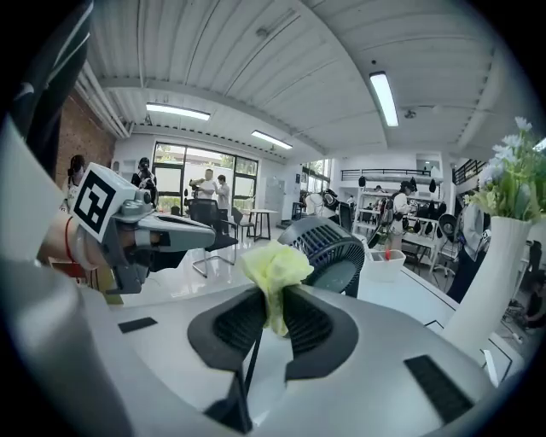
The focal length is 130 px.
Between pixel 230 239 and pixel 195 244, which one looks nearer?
pixel 195 244

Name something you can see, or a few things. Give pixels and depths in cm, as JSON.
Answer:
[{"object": "fan", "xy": [328, 252], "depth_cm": 15.4}, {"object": "cloth", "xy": [275, 269], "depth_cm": 9.7}]

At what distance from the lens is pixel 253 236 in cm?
326.8

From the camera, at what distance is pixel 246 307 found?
3.11 inches

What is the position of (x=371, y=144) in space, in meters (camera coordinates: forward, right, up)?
(2.738, 2.595, 2.025)

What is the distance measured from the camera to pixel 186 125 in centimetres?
250.4

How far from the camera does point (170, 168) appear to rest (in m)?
2.946

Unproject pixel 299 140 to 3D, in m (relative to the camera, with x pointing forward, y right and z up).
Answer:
(3.044, 0.626, 2.064)

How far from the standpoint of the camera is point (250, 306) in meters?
0.083

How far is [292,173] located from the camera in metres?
5.292

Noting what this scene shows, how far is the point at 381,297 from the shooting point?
25.9 cm

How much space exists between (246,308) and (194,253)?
252.6cm

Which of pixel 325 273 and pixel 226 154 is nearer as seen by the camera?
pixel 325 273

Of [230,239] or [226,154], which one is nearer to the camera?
[230,239]

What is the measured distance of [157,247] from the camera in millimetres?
125

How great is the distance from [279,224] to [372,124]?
4288mm

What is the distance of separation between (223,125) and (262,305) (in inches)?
149.55

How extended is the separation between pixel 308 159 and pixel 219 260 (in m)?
4.197
